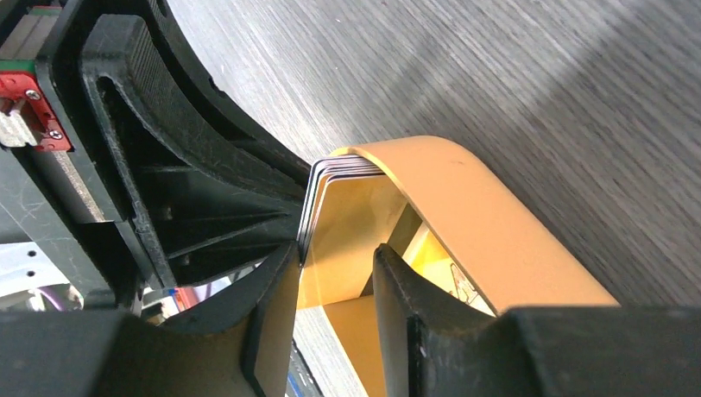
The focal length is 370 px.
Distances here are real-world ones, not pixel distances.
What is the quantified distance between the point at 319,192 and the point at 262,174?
0.076ft

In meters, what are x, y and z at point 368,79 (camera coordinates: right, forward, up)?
(0.008, 0.171, 0.054)

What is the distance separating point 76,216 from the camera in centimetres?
9.9

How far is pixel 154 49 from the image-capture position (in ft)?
0.302

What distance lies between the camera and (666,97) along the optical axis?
91mm

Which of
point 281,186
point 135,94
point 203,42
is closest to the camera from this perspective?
point 135,94

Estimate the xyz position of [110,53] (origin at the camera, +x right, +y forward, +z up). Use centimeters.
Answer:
(-5.1, 7.8, 3.1)

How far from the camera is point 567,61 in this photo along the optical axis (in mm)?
105

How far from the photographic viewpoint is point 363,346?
0.170 metres

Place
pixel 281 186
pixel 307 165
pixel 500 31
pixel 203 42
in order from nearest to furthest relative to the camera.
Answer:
pixel 500 31 → pixel 281 186 → pixel 307 165 → pixel 203 42

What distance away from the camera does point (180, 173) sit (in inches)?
4.64

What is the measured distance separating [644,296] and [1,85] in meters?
0.164

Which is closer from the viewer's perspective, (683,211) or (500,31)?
(683,211)

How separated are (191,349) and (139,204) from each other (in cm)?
7.4

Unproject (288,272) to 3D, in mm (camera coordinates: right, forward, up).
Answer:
(-19, 114, -23)

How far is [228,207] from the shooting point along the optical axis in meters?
0.136

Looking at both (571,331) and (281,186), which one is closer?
(571,331)

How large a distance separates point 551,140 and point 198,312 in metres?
0.109

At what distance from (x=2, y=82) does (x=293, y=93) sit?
16.7 cm

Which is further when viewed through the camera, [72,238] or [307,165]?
[307,165]

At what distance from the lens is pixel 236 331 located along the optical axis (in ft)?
0.202

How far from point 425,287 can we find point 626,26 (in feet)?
0.265

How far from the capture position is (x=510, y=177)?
13.0 cm
